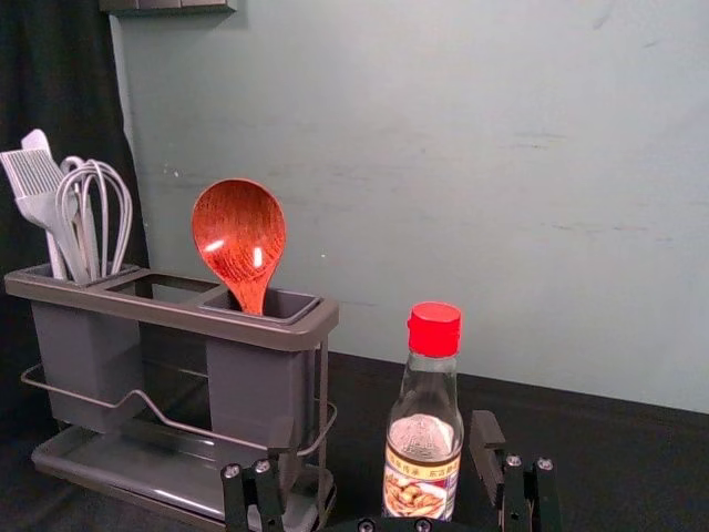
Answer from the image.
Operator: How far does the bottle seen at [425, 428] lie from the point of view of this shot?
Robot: That's 24.8 cm.
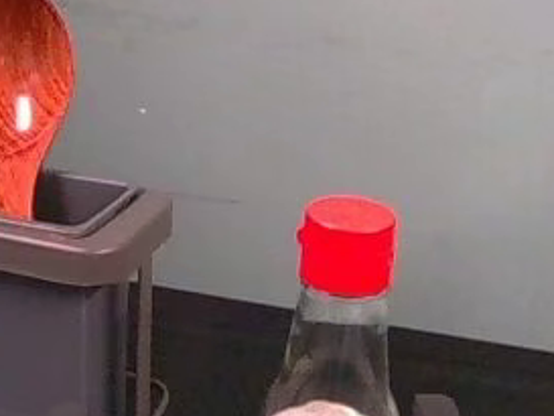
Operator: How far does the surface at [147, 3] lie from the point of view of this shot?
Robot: That's 79.7 cm.
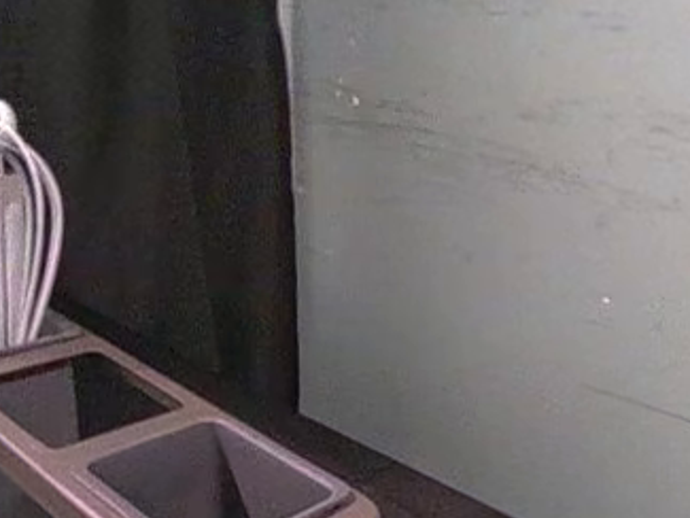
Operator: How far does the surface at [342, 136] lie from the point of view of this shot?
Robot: That's 94.5 cm.
